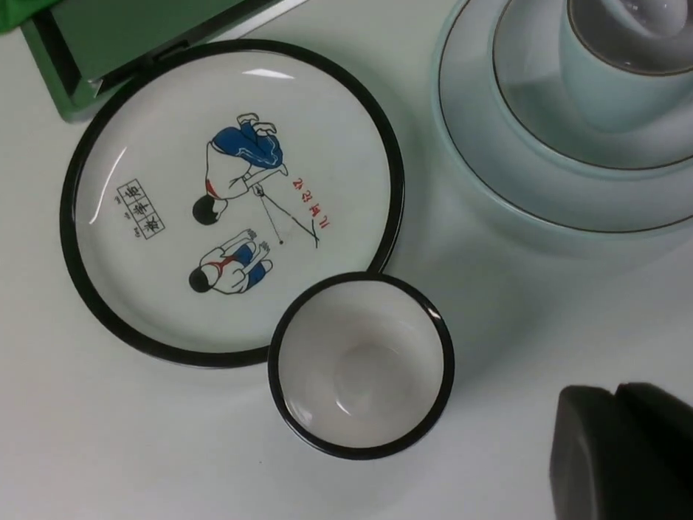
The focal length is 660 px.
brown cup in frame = no
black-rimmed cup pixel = column 360, row 365
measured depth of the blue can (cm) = not in frame
